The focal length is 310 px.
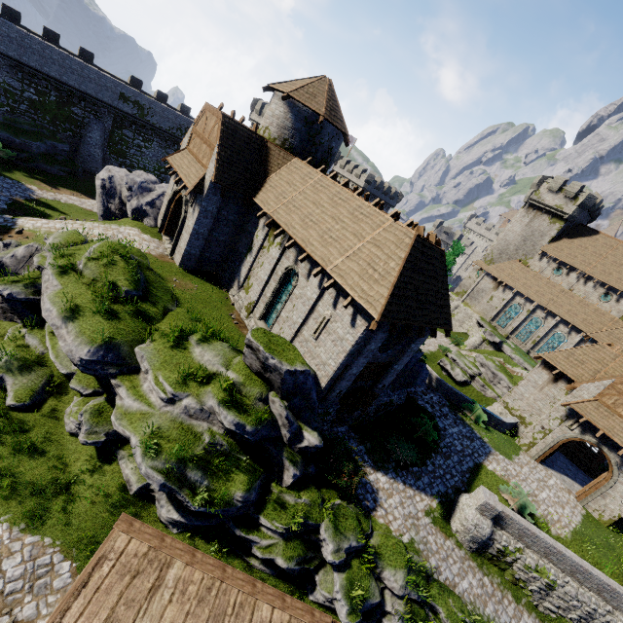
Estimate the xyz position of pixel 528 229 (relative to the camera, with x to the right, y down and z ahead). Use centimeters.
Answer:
(3133, -1190, 4506)

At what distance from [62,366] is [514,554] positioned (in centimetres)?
2373

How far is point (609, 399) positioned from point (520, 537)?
1130cm

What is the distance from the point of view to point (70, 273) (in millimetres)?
13578

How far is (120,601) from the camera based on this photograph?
559cm

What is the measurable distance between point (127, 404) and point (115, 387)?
0.88 metres

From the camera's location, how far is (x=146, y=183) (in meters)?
23.7

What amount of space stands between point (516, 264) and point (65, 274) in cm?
5049

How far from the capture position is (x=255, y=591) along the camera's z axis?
262 inches

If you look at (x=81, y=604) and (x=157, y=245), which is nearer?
(x=81, y=604)

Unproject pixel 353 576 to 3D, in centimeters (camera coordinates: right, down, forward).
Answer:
(164, 1027, 1206)

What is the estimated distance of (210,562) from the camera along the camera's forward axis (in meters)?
6.69

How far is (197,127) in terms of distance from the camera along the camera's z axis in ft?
65.2

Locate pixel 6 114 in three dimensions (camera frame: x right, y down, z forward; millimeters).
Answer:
(-30768, -19874, 31406)

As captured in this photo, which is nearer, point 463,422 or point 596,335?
point 463,422

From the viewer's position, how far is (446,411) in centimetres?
2236

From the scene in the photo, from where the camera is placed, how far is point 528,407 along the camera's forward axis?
25.9 metres

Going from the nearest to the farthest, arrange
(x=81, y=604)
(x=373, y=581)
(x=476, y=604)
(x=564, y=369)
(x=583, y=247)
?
(x=81, y=604)
(x=373, y=581)
(x=476, y=604)
(x=564, y=369)
(x=583, y=247)

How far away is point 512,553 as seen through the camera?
16234 mm

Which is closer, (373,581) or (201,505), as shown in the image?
(201,505)

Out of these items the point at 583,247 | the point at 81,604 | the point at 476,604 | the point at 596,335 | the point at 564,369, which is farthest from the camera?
the point at 583,247

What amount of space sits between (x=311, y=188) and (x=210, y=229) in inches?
272

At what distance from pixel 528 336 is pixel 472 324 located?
22.2ft
